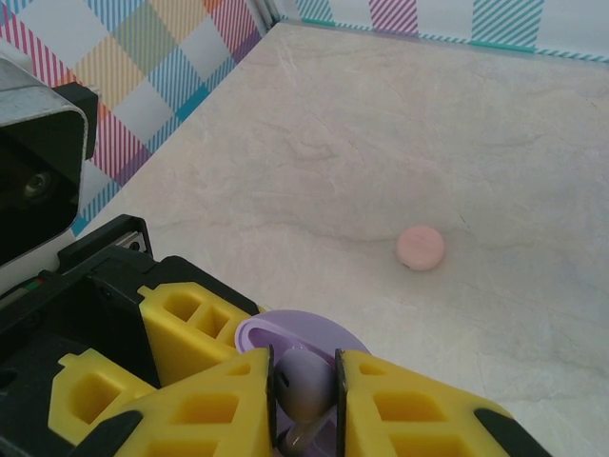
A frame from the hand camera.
Query: Taking the salmon-pink round disc as the fixed target, in which direction, right or left, must the open case at (285, 333) travel within the frame?
Result: Right
Query: So to get the open case at (285, 333) to the salmon-pink round disc, are we moving it closer to the camera or farther from the camera?
Result: Farther
Query: Which direction on screen, down or up, brings the salmon-pink round disc to the open case at (285, 333)?
Result: Down
Query: Looking at this image, is the salmon-pink round disc narrow enough for a gripper whose fingers open to 2 cm? Reply YES or NO.
Result: NO
